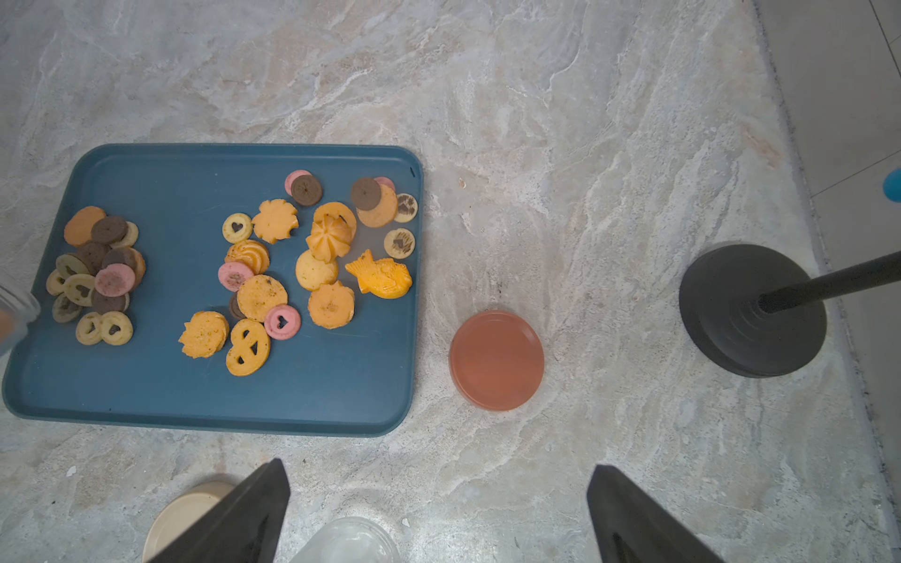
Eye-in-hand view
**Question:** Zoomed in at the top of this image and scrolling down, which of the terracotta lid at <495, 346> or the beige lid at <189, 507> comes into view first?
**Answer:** the terracotta lid

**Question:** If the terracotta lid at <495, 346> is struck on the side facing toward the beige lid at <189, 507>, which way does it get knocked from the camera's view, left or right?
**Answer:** right

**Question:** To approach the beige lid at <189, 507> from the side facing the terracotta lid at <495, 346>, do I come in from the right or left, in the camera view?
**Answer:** right

